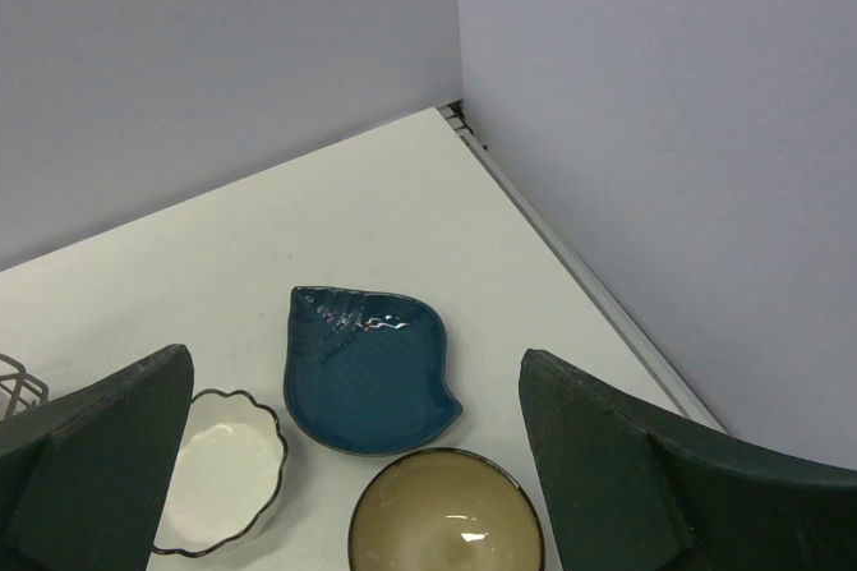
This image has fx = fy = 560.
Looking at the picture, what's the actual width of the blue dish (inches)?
~5.8 in.

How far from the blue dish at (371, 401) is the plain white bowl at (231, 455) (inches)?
~5.3 in.

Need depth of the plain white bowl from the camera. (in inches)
~19.6 in.

